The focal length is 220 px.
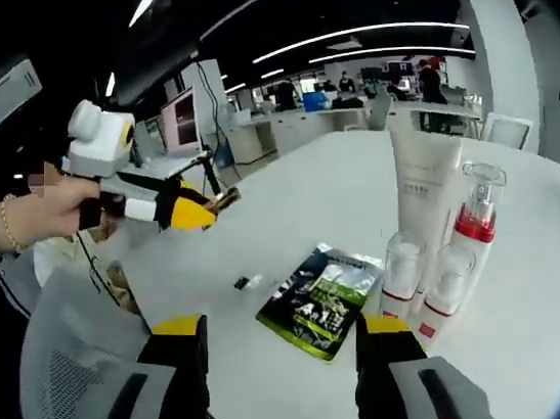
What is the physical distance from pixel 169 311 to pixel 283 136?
2.992 meters

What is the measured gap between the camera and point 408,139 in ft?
0.462

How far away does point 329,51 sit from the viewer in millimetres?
4303

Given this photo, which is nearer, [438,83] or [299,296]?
[299,296]

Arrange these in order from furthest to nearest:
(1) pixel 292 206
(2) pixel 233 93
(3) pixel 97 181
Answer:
1. (2) pixel 233 93
2. (1) pixel 292 206
3. (3) pixel 97 181

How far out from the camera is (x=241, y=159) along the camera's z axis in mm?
3877

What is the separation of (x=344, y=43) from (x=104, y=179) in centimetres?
586.5

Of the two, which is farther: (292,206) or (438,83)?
(438,83)

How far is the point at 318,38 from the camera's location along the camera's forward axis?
378.4 centimetres

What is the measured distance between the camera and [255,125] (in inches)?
143.86

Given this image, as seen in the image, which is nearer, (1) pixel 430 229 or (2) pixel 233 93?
(1) pixel 430 229

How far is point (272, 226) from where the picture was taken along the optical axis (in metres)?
0.440

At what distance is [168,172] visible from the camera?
64.1cm

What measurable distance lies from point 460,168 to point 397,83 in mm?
5088

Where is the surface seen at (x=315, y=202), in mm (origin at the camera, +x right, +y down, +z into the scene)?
(80, -15, 482)

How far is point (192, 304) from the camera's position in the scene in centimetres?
29.7

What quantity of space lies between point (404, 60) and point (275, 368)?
5.467 m

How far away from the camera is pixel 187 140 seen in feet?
2.372

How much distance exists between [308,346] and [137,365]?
19.2 cm

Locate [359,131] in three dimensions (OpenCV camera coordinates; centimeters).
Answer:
(42.6, -42.5, 105.9)

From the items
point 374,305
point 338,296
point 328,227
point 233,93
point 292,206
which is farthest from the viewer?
point 233,93

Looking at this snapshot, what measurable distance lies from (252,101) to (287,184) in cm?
528.9

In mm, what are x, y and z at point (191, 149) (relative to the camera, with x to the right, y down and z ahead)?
(-317, -220, 721)
